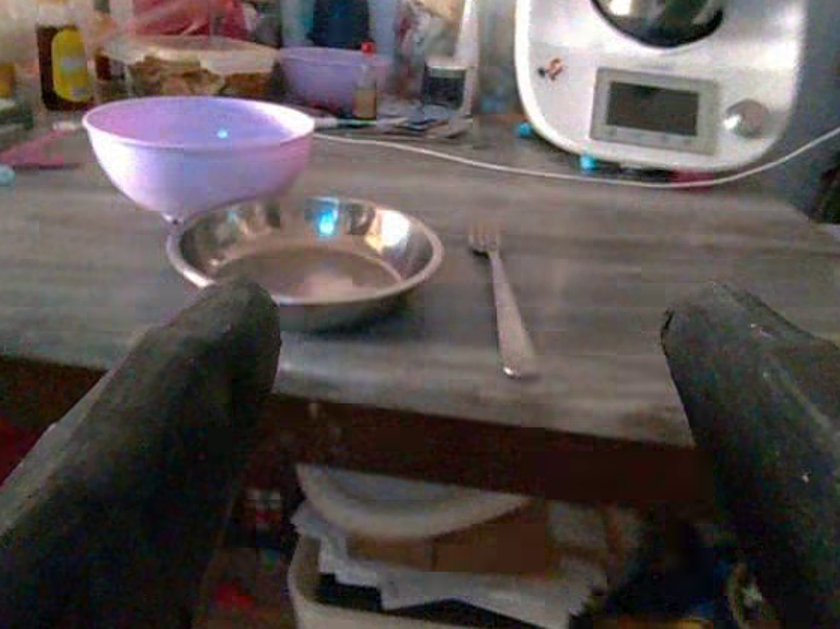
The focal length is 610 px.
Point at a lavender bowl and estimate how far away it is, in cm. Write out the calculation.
Location: (185, 155)
Opposite edges: (97, 158), (309, 158)
Apparent size = 309 - 97 = 212 px
Real size: about 12.3 cm
Depth = focal length * real size / apparent size = 610 * 12.3 / 212 = 35.4 cm
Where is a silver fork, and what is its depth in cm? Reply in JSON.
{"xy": [520, 361], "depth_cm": 28.0}
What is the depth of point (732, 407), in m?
0.079
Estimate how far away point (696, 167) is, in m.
0.603
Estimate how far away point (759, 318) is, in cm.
8.3
